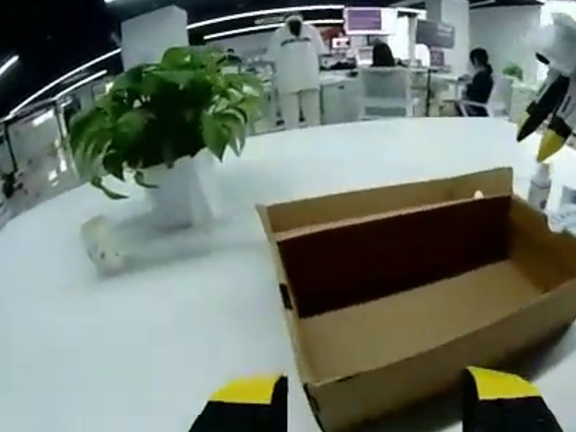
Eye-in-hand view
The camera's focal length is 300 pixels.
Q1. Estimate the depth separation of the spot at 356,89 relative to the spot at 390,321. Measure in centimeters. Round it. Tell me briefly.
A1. That's about 264 cm.

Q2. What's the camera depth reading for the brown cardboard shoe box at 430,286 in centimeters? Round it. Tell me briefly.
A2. Close to 31 cm.

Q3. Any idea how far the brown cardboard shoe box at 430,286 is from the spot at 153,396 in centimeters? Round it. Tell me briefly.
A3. Straight line: 33 cm.

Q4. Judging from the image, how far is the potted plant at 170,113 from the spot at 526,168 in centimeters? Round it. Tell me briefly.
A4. I get 76 cm.

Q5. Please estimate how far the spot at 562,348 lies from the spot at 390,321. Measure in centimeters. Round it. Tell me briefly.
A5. Approximately 19 cm.

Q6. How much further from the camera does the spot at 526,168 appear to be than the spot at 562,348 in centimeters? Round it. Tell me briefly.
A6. The spot at 526,168 is farther by 38 cm.

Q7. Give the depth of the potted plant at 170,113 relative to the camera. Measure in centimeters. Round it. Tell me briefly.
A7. That's 41 cm.

